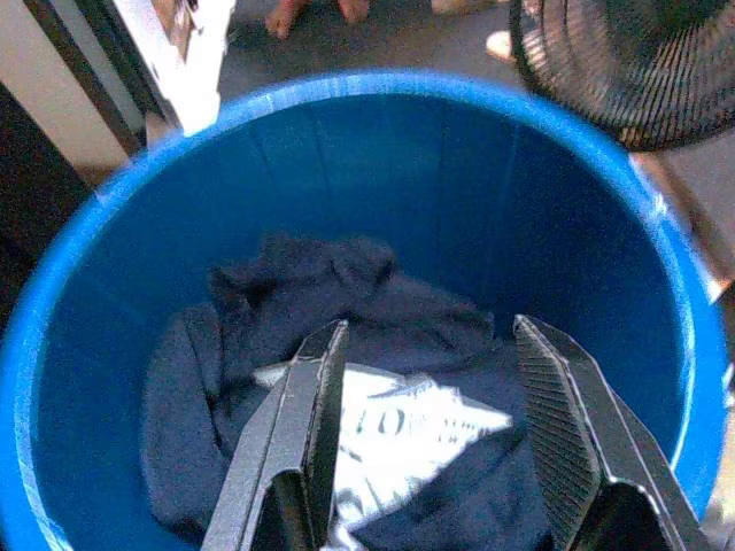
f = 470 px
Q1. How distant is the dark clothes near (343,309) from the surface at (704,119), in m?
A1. Approx. 0.449 m.

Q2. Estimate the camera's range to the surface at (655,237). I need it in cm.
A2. Approx. 20.5 cm.

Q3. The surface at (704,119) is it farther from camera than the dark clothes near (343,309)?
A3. Yep.

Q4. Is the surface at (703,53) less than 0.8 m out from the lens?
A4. Yep.

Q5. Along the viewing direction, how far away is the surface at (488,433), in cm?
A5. Approx. 29.1 cm.

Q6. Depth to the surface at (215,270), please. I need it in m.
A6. Approx. 0.332 m.

